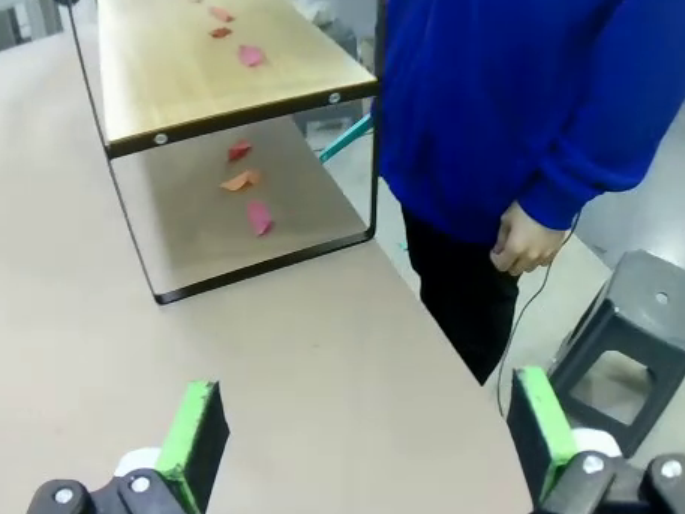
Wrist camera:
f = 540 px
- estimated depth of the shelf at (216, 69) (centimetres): 40
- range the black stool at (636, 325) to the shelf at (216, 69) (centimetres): 96
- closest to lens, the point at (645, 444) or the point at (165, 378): point at (165, 378)
